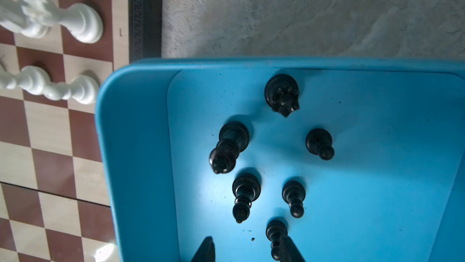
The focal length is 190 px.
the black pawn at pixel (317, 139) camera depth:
4 inches
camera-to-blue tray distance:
4 inches
